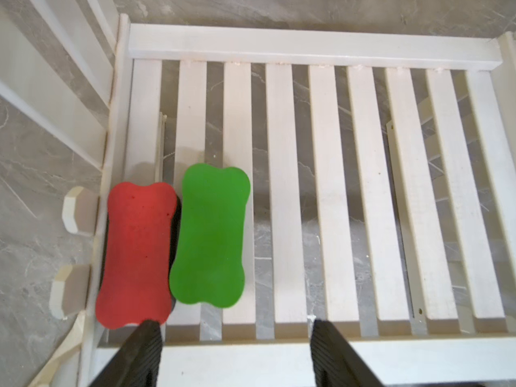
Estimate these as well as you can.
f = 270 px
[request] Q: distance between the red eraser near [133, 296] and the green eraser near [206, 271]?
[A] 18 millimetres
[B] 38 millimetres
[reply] B
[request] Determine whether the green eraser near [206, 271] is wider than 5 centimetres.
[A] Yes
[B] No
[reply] B
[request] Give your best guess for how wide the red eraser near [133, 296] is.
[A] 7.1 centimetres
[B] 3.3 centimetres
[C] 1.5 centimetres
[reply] B
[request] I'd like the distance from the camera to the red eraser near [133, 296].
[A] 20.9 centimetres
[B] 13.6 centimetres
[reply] B
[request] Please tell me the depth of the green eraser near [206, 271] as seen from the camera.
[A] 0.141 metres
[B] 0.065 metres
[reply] A
